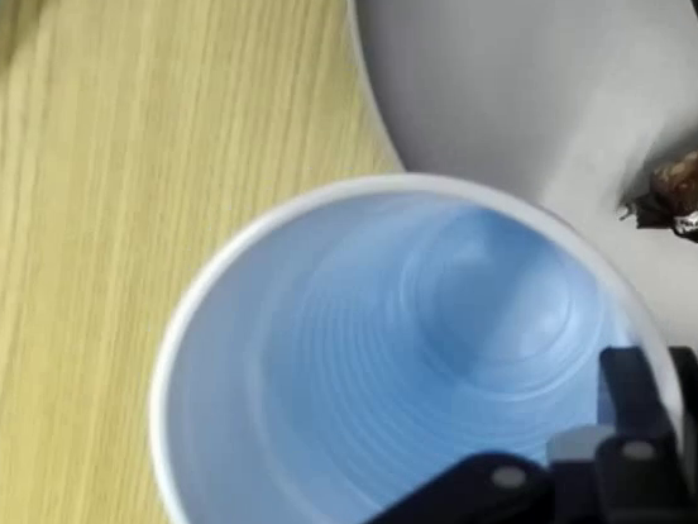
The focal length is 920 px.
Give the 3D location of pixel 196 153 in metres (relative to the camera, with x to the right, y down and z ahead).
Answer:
(-0.052, -0.037, 0.334)

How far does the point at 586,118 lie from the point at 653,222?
0.042 metres

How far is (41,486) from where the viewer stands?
15.77 inches

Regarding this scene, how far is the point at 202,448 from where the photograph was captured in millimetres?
180

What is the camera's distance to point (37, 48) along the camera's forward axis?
0.327 metres

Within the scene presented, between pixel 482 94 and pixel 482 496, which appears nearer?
pixel 482 496

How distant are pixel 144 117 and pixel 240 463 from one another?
174 millimetres

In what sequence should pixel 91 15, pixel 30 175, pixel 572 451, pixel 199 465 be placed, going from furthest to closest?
pixel 30 175, pixel 91 15, pixel 199 465, pixel 572 451

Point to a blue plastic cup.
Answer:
[374,374]

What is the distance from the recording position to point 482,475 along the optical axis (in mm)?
118

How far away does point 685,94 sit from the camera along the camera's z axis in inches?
11.67

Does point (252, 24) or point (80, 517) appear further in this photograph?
point (80, 517)

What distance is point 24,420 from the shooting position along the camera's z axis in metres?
0.388

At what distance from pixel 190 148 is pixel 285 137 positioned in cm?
3.3

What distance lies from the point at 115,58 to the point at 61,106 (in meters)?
0.027

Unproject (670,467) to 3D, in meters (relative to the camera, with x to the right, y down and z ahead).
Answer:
(0.041, 0.026, 0.113)

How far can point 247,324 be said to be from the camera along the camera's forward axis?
189 mm

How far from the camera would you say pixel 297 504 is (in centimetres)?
19.7
